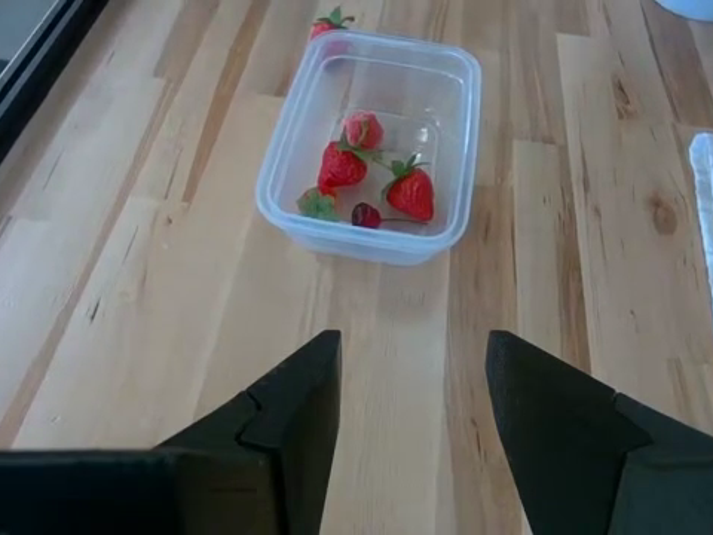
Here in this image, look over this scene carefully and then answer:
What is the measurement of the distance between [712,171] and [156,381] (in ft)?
1.310

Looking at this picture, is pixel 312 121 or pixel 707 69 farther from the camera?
pixel 707 69

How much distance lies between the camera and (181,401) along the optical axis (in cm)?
26.4

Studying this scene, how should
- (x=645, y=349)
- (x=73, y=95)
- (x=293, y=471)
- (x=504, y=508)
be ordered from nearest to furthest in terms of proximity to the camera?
(x=293, y=471) → (x=504, y=508) → (x=645, y=349) → (x=73, y=95)

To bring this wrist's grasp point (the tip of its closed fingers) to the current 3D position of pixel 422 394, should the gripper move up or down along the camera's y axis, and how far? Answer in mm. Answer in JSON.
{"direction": "down", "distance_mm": 51}

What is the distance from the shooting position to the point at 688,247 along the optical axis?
0.317 meters

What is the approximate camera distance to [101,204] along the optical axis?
12.73 inches

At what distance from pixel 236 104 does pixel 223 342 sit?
0.189 metres

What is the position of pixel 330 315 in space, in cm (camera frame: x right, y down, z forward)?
(-1.5, 2.9, 28.9)

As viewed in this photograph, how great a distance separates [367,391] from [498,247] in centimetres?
12.9

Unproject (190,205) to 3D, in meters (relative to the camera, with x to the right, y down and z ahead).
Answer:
(-0.109, -0.041, 0.324)

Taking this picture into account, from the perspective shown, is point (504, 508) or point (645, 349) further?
point (645, 349)

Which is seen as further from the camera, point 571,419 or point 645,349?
point 645,349

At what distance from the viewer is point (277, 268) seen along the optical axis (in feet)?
0.997

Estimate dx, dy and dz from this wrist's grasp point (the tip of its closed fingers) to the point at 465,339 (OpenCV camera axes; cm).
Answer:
(5.0, 2.3, 17.5)

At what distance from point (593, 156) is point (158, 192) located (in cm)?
31.4

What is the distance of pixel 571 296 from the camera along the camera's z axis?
0.298 metres

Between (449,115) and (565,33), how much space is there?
159 millimetres

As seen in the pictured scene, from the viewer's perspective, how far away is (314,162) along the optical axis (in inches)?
13.53

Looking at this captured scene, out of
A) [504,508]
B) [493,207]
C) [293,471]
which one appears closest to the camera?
[293,471]

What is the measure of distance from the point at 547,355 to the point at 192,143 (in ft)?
1.050

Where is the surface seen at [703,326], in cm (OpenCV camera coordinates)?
(21.8, 3.7, 29.0)

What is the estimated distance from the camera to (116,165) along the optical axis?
33.9 cm

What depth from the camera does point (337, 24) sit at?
0.411 meters

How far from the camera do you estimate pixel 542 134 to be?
363 millimetres

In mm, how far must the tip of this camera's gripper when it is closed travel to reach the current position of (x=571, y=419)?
44

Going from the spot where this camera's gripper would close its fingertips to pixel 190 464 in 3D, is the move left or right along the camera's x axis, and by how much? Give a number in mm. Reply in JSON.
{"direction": "left", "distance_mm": 28}
